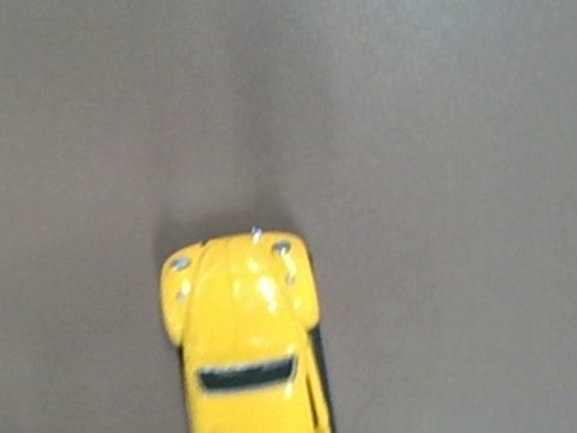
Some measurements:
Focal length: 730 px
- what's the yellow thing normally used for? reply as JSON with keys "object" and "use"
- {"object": "toy car", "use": "playing with or displaying as a model"}
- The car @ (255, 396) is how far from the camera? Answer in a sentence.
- It's roughly 0.205 m from the lens.
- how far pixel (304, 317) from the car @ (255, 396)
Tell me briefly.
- Estimated: 0.028 m.
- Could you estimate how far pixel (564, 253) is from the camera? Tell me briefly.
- About 0.236 m.
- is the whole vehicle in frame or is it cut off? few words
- Cut off at the bottom edge
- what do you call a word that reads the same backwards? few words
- A palindrome
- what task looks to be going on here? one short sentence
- The camera seems to be over a yellow toy car on a plain surface, possibly to pick it up, but no gripper or motion is visible.
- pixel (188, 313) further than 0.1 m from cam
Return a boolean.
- true
